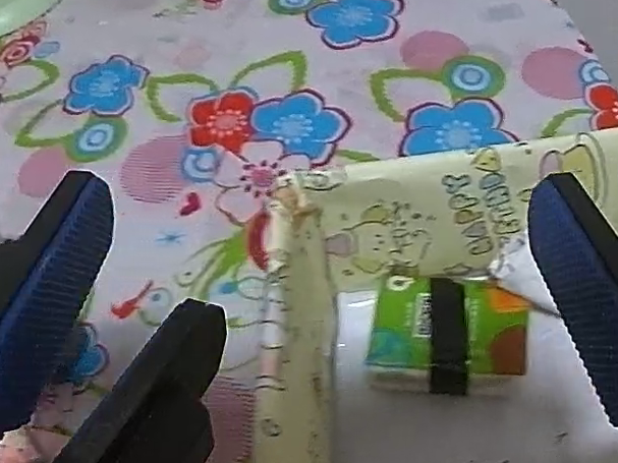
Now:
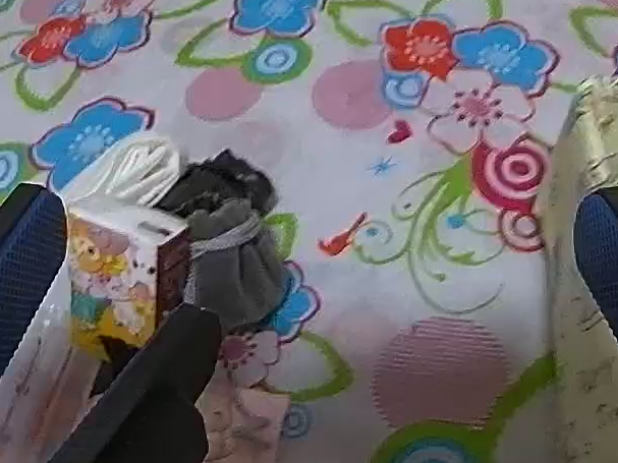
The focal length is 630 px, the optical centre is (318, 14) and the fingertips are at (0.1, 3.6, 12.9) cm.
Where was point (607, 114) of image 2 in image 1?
[308, 203]
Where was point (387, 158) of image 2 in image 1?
[176, 229]
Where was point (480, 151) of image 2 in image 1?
[259, 220]
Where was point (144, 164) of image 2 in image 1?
out of view
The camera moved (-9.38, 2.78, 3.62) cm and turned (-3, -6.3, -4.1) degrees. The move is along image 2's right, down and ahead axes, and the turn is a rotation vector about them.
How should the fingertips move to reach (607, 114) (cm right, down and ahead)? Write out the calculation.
In image 1: (308, 203)
Lens distortion: too large to triangulate
Depth ≈ 22.8 cm
Right of the camera ≈ 11.4 cm
Down from the camera ≈ 3.9 cm
Offset = (right, down, depth) - fingertips = (11.4, 3.9, 22.8) - (0.1, 3.6, 12.9) = (11.3, 0.3, 9.9) cm
If I closed now, would that point be between the fingertips? no
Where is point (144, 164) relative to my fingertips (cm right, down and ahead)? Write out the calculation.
In image 1: out of view, so can't triangulate
Depth ≈ 28.1 cm
Right of the camera ≈ -8.2 cm
Down from the camera ≈ 7.0 cm
Offset = (right, down, depth) - fingertips = (-8.2, 7.0, 28.1) - (0.1, 3.6, 12.9) = (-8.3, 3.4, 15.2) cm
If I closed now, would that point be between the fingertips? no
